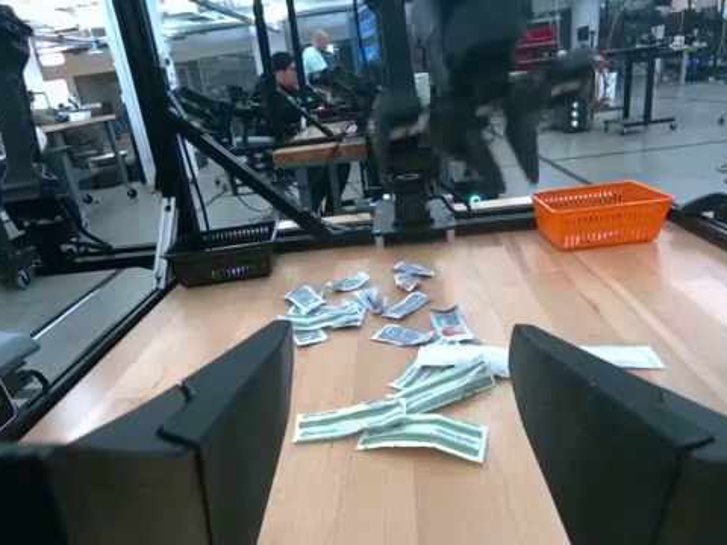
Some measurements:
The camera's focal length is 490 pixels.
farther item, the spot at pixel (641, 97) vs the spot at pixel (229, 406): The spot at pixel (641, 97).
farther item, the spot at pixel (617, 29) vs the spot at pixel (346, 270): The spot at pixel (617, 29).
farther item, the spot at pixel (99, 53) vs the spot at pixel (479, 90): The spot at pixel (99, 53).
depth reading for the spot at pixel (685, 130): 3.89 m.
spatial distance the spot at pixel (617, 29) to the spot at pixel (479, 90): 4.11 m.
